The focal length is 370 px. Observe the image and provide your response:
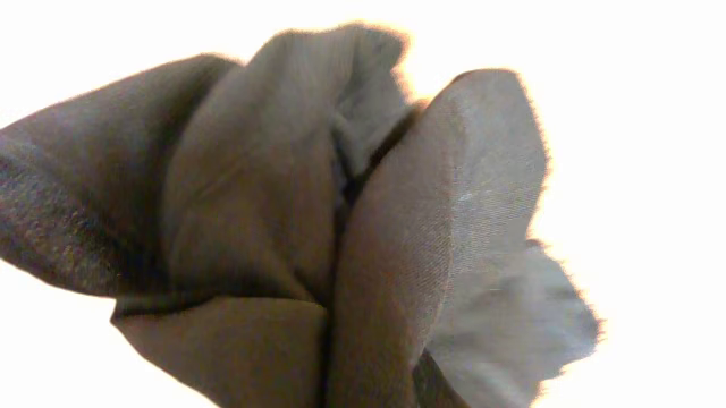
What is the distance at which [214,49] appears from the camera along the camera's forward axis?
0.136 metres

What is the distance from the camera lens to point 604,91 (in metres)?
0.200

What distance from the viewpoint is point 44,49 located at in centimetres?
12.0

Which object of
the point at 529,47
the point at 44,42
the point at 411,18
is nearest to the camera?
the point at 44,42

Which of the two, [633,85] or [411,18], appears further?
[633,85]

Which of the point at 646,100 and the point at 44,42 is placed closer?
the point at 44,42

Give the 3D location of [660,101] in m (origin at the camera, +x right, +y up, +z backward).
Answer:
(0.177, 0.059, -0.214)

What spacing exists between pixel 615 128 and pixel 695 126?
0.219 feet

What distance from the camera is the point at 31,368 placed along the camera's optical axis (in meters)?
0.121

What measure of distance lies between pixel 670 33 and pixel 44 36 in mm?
305

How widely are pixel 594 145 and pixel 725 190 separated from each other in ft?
0.370

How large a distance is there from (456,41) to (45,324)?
0.192 meters

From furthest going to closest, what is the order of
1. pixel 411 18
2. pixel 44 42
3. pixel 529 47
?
pixel 529 47 > pixel 411 18 > pixel 44 42

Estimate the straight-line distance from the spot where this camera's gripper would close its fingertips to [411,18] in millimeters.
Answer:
136

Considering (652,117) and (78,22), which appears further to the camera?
(652,117)

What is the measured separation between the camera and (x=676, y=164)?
0.720 feet

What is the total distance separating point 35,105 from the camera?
4.71 inches

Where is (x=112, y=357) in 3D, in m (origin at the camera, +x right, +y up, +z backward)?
(-0.085, -0.053, -0.125)

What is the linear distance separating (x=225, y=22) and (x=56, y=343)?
0.127m

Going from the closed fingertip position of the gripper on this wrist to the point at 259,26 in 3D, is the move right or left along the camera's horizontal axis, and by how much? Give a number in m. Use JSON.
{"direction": "left", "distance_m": 0.039}

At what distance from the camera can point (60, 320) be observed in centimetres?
12.0

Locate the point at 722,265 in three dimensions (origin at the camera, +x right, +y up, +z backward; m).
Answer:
(0.233, -0.041, -0.234)

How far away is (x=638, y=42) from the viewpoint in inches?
8.14

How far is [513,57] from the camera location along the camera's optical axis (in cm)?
18.0

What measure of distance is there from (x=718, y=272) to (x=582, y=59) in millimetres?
169

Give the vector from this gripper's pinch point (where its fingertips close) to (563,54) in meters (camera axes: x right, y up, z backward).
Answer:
(0.106, 0.112, -0.095)
